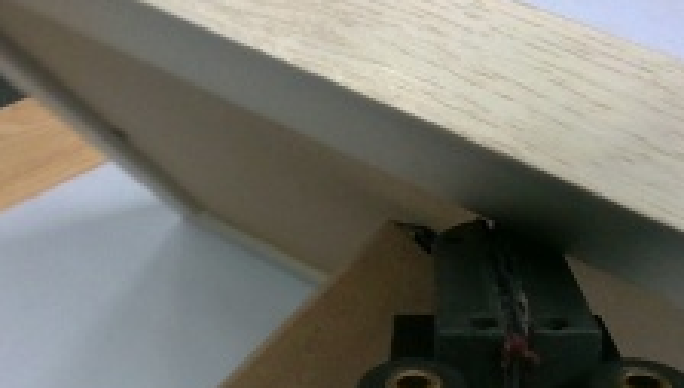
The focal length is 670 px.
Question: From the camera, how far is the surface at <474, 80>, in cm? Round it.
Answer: The camera is separated from the surface at <474, 80> by 10 cm.

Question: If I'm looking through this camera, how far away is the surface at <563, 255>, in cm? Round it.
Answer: The camera's distance to the surface at <563, 255> comes out to 10 cm.

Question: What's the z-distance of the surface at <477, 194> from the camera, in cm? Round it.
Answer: The camera sees the surface at <477, 194> at a depth of 10 cm.

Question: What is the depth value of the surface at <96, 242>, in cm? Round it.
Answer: The estimated depth of the surface at <96, 242> from the camera is 31 cm.

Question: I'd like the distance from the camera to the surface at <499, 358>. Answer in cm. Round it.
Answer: As far as I can tell, the surface at <499, 358> is 8 cm from the camera.

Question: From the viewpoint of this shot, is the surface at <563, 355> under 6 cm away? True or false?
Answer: False.

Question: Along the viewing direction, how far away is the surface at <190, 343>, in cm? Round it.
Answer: Looking through the camera, the surface at <190, 343> is about 27 cm away.

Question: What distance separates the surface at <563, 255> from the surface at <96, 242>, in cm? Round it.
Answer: A straight line from the surface at <563, 255> to the surface at <96, 242> would be 26 cm long.

